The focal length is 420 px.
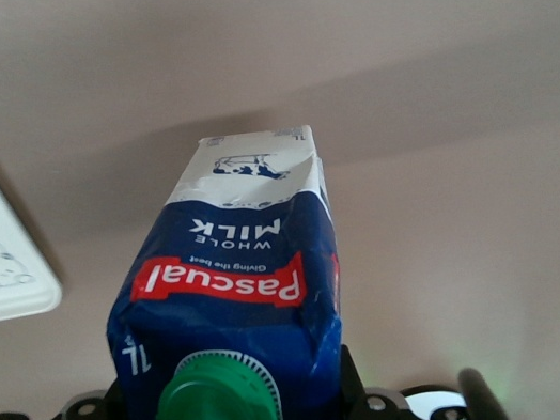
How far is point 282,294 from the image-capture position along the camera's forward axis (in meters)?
0.123

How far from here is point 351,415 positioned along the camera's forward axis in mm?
108

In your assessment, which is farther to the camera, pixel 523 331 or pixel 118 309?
pixel 523 331

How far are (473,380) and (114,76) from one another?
0.458 meters

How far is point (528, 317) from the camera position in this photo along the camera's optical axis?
52.9 cm

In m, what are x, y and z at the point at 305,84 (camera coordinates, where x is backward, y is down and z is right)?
(-0.353, -0.107, 0.021)

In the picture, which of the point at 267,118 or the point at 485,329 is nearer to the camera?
the point at 267,118

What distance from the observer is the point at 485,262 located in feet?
1.555

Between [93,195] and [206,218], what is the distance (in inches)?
10.98

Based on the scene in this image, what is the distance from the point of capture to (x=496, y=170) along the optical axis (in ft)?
1.340

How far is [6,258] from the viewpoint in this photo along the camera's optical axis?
0.425 m

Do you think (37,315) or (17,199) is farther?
(37,315)

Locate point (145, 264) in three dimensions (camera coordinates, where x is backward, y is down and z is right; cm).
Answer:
(-13.4, 1.8, -4.4)

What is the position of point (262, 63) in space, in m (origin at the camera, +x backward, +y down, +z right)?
(-0.341, -0.121, -0.015)

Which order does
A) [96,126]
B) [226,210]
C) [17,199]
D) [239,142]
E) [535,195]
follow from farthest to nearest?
[535,195]
[17,199]
[96,126]
[239,142]
[226,210]

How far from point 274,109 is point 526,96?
8.83 inches

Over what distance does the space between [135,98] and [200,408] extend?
0.306 metres

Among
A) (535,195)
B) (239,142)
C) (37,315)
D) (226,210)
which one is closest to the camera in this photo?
(226,210)

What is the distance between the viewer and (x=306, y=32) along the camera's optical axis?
33.0 cm

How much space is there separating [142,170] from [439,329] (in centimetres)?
41.1

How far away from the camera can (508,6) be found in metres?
0.328

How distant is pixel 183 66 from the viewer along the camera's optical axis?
13.35 inches

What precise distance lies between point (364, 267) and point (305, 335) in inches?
14.63
